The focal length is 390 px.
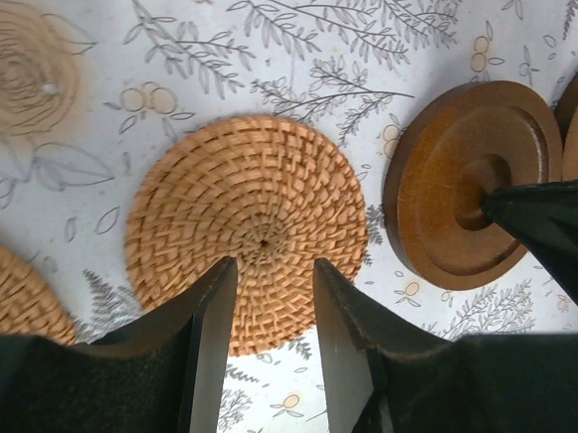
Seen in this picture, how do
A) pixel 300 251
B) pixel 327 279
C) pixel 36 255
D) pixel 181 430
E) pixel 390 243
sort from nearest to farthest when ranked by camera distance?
1. pixel 181 430
2. pixel 327 279
3. pixel 36 255
4. pixel 300 251
5. pixel 390 243

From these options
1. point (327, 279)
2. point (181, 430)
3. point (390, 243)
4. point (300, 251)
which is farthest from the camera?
point (390, 243)

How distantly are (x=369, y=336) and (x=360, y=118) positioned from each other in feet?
0.390

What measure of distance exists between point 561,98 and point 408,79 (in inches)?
4.07

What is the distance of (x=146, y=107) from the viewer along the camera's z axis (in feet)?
0.456

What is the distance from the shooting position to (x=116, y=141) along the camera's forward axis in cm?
13.8

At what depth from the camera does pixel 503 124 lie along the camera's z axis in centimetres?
19.2

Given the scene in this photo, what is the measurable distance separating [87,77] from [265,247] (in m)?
0.092

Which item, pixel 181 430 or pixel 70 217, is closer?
pixel 181 430

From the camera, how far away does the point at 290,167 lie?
0.527 ft

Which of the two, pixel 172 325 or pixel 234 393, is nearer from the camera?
pixel 172 325

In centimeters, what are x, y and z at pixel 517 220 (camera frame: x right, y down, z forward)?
(11.1, 0.2, 18.7)

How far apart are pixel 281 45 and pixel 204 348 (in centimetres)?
11.7

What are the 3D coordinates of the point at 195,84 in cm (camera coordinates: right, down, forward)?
(-3.5, -4.9, 14.3)

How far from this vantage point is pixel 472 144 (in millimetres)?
189

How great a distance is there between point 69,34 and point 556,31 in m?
0.227

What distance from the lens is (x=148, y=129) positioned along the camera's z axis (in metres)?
0.141

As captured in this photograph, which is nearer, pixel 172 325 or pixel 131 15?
pixel 172 325

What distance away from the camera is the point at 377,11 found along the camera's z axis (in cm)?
16.2

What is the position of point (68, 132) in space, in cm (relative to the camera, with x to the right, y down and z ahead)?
(-7.6, -2.9, 13.2)

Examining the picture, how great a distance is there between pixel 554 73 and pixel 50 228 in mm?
254

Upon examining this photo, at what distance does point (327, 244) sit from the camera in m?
0.177

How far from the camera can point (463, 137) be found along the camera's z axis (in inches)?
7.30
